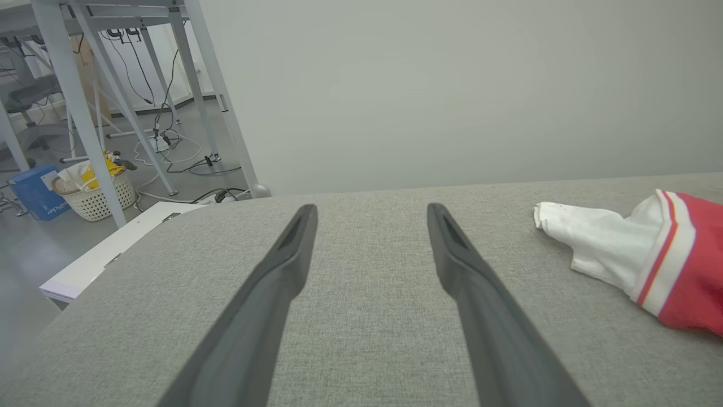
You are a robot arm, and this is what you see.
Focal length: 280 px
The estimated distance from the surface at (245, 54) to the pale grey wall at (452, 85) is 37.7 cm.
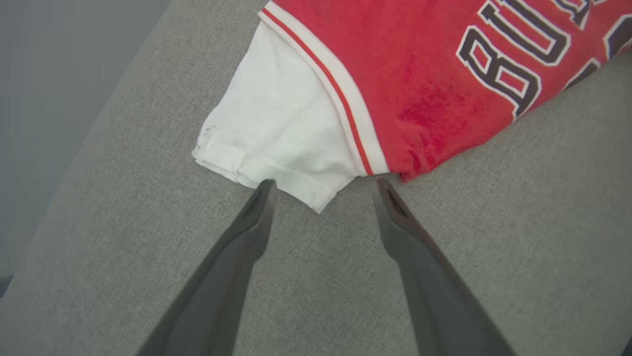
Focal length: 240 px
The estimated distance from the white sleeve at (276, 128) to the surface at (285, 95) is 2.6 cm.
